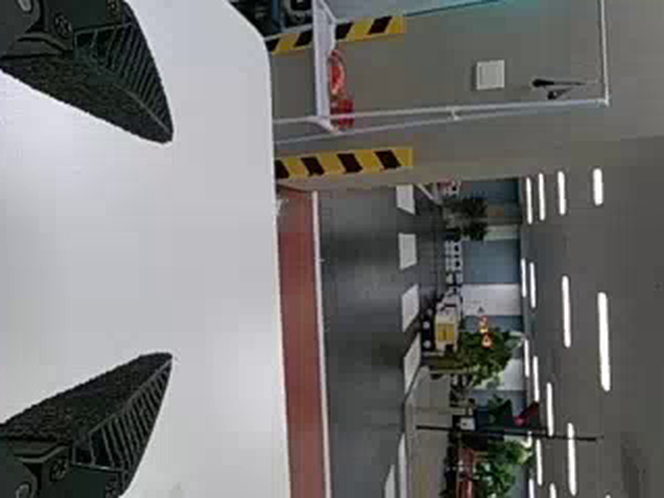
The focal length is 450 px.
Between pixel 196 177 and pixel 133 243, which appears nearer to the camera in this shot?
pixel 133 243

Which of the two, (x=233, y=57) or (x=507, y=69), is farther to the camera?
(x=507, y=69)

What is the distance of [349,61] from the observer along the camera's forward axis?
216.2 cm

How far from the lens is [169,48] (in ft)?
1.39

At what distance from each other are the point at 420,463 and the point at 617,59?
6856 millimetres

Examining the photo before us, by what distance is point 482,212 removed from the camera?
38.134 feet

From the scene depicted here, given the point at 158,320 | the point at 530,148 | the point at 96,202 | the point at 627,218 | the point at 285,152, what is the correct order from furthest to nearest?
the point at 627,218 → the point at 285,152 → the point at 530,148 → the point at 158,320 → the point at 96,202

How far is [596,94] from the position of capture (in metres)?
1.83

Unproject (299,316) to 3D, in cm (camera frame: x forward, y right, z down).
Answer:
(285.0, -20.1, 42.5)

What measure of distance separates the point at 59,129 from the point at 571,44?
2.12m

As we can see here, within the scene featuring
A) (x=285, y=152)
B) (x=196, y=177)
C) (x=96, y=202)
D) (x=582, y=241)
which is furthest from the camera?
(x=582, y=241)

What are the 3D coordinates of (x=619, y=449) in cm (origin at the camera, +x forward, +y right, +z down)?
(527.1, 346.9, 242.1)

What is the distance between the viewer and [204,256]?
0.46m

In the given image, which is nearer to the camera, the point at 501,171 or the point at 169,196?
the point at 169,196

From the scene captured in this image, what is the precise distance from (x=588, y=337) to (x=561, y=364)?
2.22 metres

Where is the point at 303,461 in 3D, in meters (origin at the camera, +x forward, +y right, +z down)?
(2.800, -0.173, 1.325)

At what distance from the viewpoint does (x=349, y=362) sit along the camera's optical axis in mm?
3905

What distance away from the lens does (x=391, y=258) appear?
19.738 ft

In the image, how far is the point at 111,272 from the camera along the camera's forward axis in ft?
1.14

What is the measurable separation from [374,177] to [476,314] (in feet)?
31.11

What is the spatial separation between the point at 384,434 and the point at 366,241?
91.32 inches

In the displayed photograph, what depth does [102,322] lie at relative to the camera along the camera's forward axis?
1.107ft

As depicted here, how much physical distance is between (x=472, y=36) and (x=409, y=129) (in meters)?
0.49
